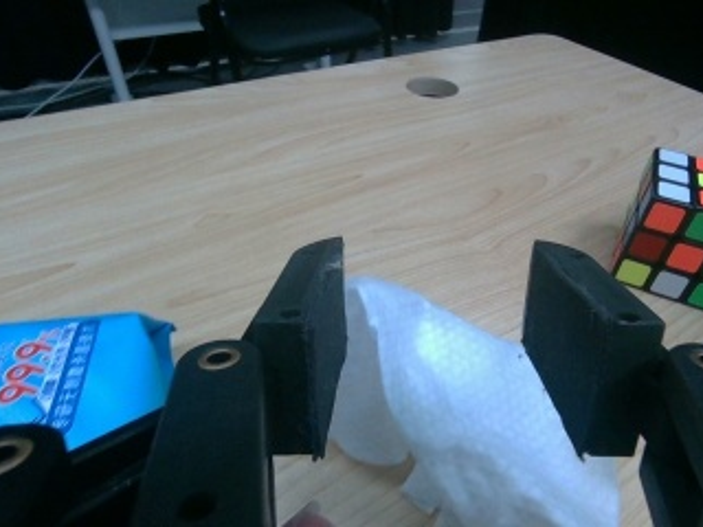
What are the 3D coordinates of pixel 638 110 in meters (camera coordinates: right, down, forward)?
(0.265, -0.142, 0.417)

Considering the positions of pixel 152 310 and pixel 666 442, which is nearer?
pixel 666 442

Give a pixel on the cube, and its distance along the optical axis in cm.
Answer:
[701,231], 20.9 cm

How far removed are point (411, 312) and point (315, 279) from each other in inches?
2.46

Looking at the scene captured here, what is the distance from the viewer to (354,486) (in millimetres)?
172

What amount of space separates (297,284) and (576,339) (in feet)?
0.162

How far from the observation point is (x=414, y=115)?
15.79 inches

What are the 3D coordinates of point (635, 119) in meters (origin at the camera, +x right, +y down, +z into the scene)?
(0.254, -0.129, 0.404)

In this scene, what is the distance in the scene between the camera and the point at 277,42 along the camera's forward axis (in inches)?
41.20

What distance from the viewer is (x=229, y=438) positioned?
0.057m

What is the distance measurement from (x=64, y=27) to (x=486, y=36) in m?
1.498

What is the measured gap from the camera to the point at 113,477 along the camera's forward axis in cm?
6.5

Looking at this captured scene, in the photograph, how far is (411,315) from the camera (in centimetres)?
14.1

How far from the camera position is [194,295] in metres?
0.244

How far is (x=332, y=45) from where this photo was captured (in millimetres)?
1100

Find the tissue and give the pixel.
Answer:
(455, 385)

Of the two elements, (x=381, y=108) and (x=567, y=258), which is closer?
(x=567, y=258)

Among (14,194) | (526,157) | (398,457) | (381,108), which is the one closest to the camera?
(398,457)

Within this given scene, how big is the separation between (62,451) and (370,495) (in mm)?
134
